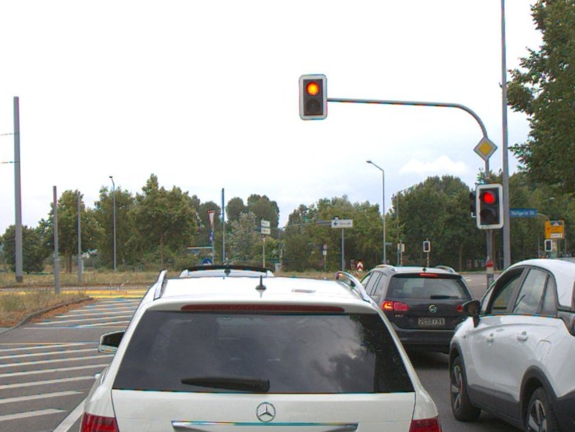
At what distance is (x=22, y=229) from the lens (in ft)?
163

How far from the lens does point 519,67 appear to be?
34894 millimetres

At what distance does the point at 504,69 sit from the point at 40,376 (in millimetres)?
20570

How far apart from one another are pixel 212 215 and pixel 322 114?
19771 millimetres

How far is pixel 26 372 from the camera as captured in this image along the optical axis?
1406 centimetres

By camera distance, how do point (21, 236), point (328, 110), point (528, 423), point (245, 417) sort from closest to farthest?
point (245, 417) < point (528, 423) < point (328, 110) < point (21, 236)

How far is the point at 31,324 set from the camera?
23.7 m

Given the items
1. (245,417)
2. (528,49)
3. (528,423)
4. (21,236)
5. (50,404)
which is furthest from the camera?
(21,236)

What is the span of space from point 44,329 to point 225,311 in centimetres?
1848

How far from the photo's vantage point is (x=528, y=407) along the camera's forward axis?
27.2 feet

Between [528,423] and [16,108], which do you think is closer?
[528,423]

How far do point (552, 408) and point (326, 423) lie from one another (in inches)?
160

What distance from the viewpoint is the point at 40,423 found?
972 centimetres

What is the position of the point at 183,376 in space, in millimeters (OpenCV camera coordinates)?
(-434, 638, 4324)

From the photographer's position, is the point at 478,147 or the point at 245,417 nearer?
the point at 245,417

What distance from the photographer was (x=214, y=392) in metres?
4.25

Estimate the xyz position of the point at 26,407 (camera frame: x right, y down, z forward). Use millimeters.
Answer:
(-2762, 1922, 10829)

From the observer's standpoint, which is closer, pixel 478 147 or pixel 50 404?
pixel 50 404

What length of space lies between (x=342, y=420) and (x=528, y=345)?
4369mm

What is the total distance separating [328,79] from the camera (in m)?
24.3

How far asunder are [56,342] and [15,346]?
1006mm

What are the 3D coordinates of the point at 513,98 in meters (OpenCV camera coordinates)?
(7.22, -3.56, 33.72)

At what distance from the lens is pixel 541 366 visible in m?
8.01
